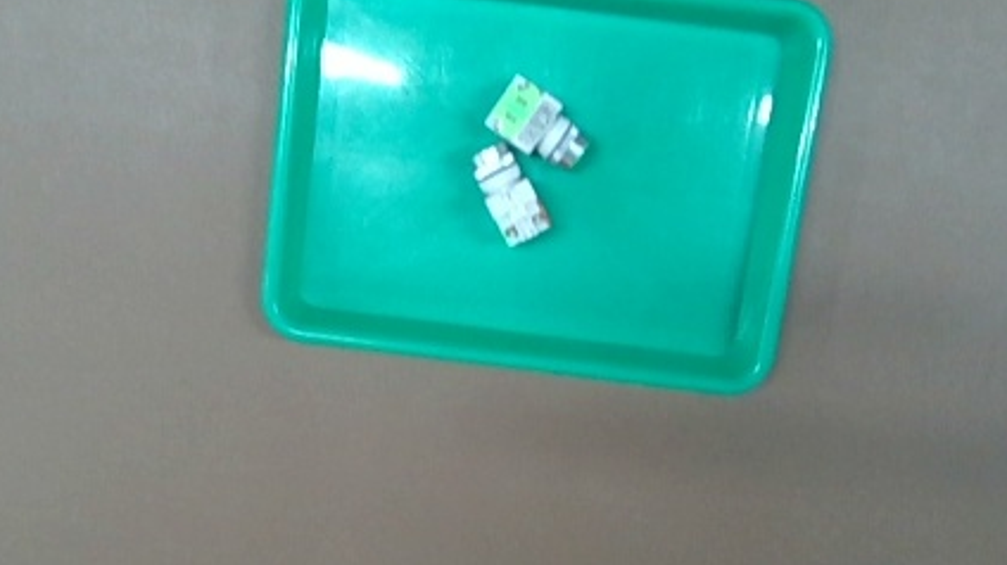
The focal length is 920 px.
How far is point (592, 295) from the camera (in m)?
0.619
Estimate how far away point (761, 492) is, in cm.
64.1
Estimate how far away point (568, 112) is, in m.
0.598
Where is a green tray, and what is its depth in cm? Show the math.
Pixel: (689, 84)
Edges: (279, 137), (802, 201)
Size in the image = √((802 − 279)² + (201 − 137)²) = 527 px
Physical size ≈ 33.5 cm
Distance = focal length × physical size / size in the image = 920 × 33.5 / 527 = 58.5 cm
